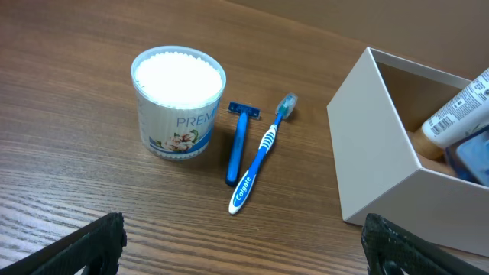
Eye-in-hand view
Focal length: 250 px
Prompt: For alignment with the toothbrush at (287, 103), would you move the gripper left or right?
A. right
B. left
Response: A.

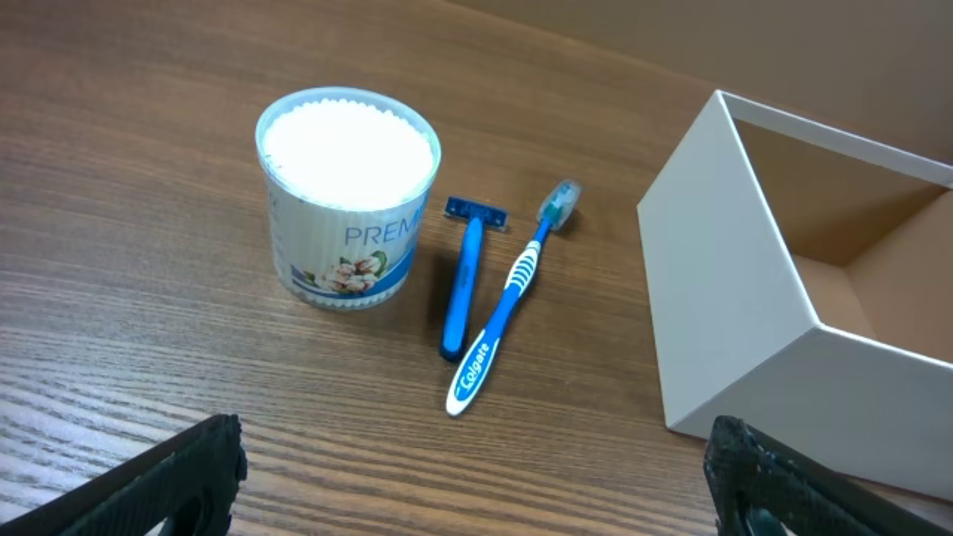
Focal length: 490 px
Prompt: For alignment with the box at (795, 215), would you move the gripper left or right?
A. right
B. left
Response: A.

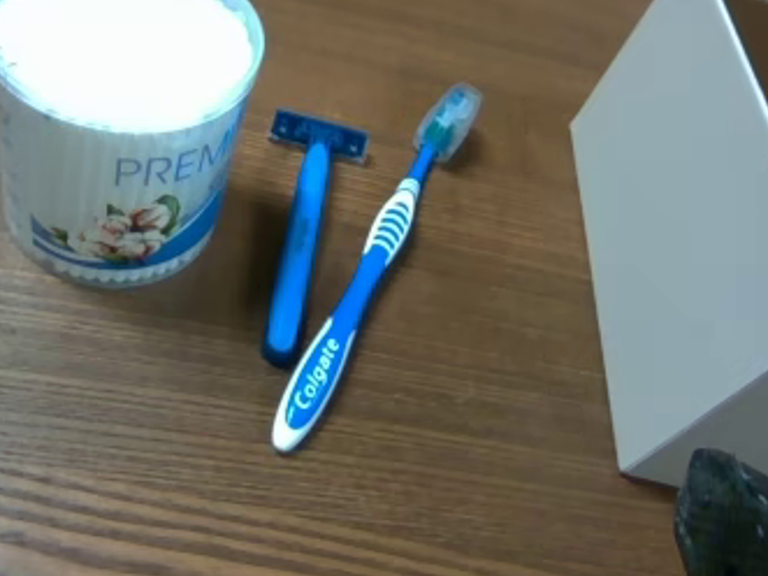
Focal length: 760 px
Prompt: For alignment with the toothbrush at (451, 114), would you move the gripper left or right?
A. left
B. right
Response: B.

